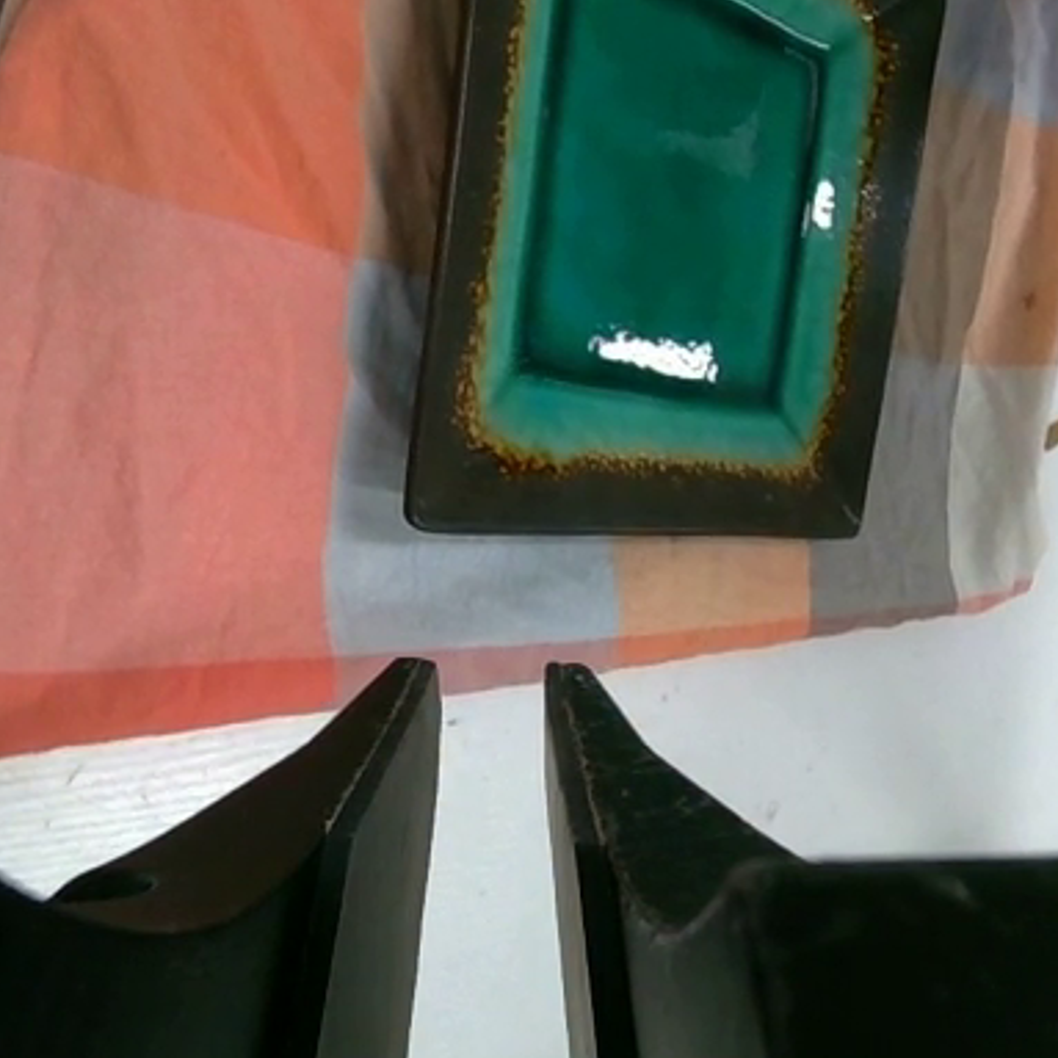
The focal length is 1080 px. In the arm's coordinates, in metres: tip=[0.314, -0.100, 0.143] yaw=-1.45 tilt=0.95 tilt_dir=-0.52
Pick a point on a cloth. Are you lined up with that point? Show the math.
Cloth: at (147, 534)
Where the gripper would land if lowered vertically: (147, 560)
Offset right in the picture: about 0.001 m
Offset up in the picture: about 0.006 m
Picture right, in the arm's axes = (cos(yaw), sin(yaw)) = (cos(-1.45), sin(-1.45)) = (0.121, -0.993)
Picture up, in the arm's axes = (-sin(yaw), cos(yaw)) = (0.993, 0.121)
Move = offset right * picture right + offset up * picture up = 0.001 * (0.121, -0.993) + 0.006 * (0.993, 0.121) = (0.006, 0.000) m
Target = tip + move = (0.314, -0.100) + (0.006, 0.000) = (0.320, -0.100) m
Length of the move = sqrt(0.006^2 + 0.000^2) = 0.006 m
Lined up (within 0.02 m)? 0.006 < 0.02, so yes
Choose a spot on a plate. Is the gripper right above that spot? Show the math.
Plate: at (700, 62)
Where the gripper would land if lowered vertically: (147, 560)
Offset right in the picture: about 0.176 m
Offset up in the picture: about 0.134 m
Picture right, in the arm's axes = (cos(yaw), sin(yaw)) = (cos(-1.45), sin(-1.45)) = (0.121, -0.993)
Picture up, in the arm's axes = (-sin(yaw), cos(yaw)) = (0.993, 0.121)
Move = offset right * picture right + offset up * picture up = 0.176 * (0.121, -0.993) + 0.134 * (0.993, 0.121) = (0.154, -0.159) m
Target = tip + move = (0.314, -0.100) + (0.154, -0.159) = (0.468, -0.259) m
Length of the move = sqrt(0.154^2 + (-0.159)^2) = 0.221 m
Lined up (within 0.02 m)? 0.221 >= 0.02, so no
